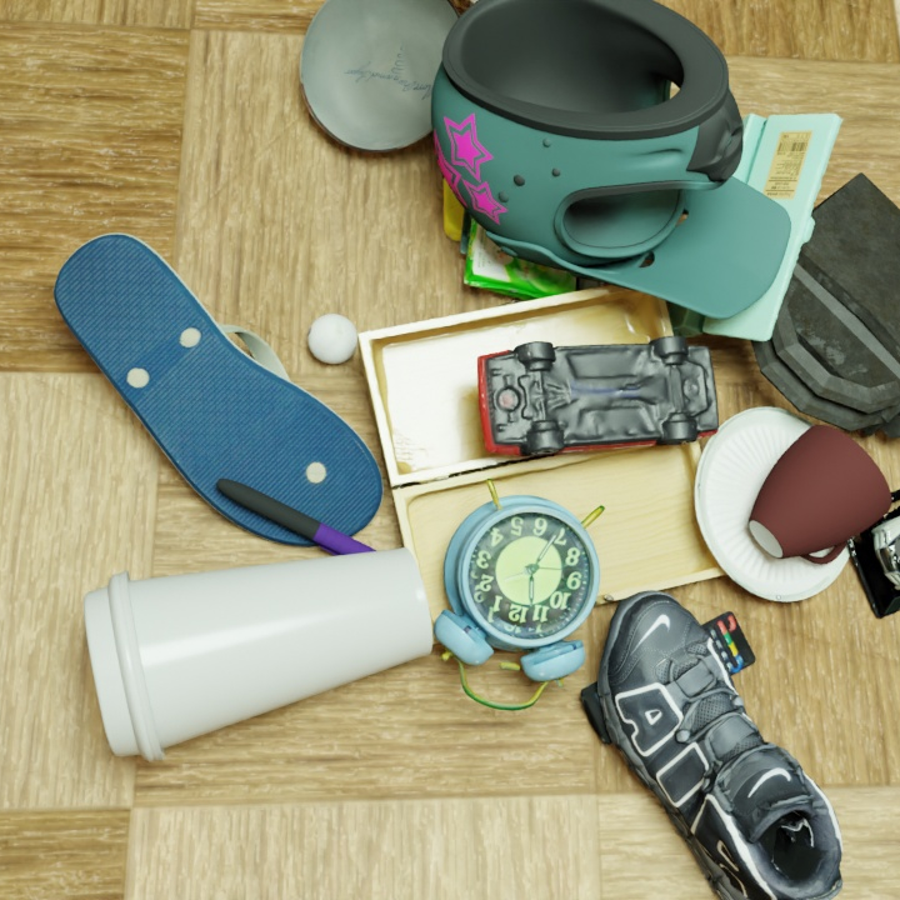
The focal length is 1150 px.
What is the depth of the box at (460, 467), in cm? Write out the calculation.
Edge pixels: (392, 502), (698, 443)
Actual size across the view ~ 24.5 cm
Size in pixels = sqrt((698 - 392)**2 + (502 - 443)**2) = 312 px
Depth = focal length * actual size / size in pixels = 1150 * 24.5 / 312 = 90.3 cm
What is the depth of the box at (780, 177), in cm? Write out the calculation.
Edge pixels: (805, 113), (717, 336)
Actual size across the view ~ 19.3 cm
Size in pixels = sqrt((805 - 717)**2 + (336 - 113)**2) = 240 px
Depth = focal length * actual size / size in pixels = 1150 * 19.3 / 240 = 92.5 cm
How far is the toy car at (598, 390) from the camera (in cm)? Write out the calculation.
Edge pixels: (479, 403), (715, 383)
Actual size across the view ~ 17.9 cm
Size in pixels = sqrt((715 - 479)**2 + (403 - 383)**2) = 237 px
Depth = focal length * actual size / size in pixels = 1150 * 17.9 / 237 = 86.9 cm
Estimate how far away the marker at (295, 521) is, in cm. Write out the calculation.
Edge pixels: (217, 480), (364, 553)
Actual size across the view ~ 12.4 cm
Size in pixels = sqrt((364 - 217)**2 + (553 - 480)**2) = 164 px
Depth = focal length * actual size / size in pixels = 1150 * 12.4 / 164 = 87.0 cm
